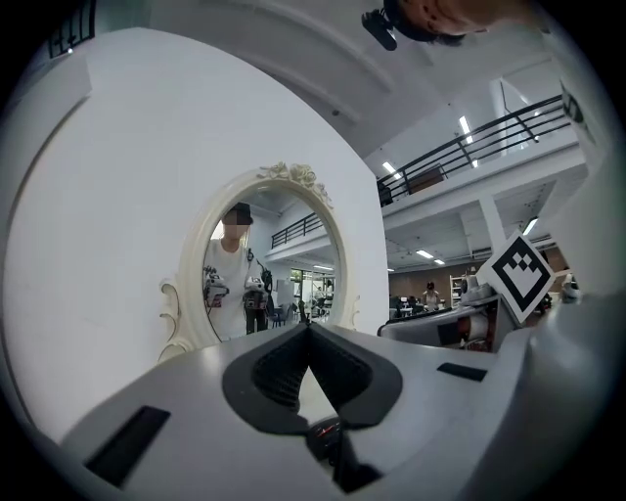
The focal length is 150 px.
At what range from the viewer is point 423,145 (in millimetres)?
3234

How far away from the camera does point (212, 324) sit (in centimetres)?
28.0

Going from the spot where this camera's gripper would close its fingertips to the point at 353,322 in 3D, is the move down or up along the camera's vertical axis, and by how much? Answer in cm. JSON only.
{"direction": "down", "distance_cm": 22.4}

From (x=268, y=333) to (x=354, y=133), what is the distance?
17.064 feet

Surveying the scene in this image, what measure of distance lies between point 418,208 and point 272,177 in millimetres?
2908

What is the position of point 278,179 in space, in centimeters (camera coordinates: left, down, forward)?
(10.2, -22.5, 43.4)

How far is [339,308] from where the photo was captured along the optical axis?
1.645ft

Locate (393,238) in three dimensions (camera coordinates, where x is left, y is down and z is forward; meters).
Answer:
(-2.241, -0.329, 3.655)

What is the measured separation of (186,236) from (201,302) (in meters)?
0.149

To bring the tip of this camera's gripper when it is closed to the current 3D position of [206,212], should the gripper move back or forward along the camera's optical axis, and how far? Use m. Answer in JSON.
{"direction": "forward", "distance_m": 0.189}

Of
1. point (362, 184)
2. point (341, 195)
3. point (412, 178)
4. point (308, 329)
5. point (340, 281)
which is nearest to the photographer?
point (308, 329)

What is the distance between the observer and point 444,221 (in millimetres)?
2370

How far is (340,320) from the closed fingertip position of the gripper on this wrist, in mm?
425

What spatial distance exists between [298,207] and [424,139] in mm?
5282

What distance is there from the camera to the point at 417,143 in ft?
10.672

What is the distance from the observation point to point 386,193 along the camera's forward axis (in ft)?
10.507

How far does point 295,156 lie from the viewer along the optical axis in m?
0.531

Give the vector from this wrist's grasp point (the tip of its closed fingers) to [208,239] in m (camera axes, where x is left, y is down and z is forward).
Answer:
(0.239, -0.079, 0.187)

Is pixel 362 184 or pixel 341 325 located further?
pixel 362 184

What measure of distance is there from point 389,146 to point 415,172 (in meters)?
1.657

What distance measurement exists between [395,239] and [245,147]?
4.235 meters

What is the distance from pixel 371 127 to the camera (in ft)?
10.915

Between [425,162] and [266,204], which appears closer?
[266,204]

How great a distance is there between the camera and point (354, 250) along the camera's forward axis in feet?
2.040

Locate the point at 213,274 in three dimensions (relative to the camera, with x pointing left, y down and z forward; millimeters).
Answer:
(225, 56, 305)

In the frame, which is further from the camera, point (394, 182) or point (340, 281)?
point (394, 182)

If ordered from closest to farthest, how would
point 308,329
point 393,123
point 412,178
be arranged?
point 308,329, point 412,178, point 393,123
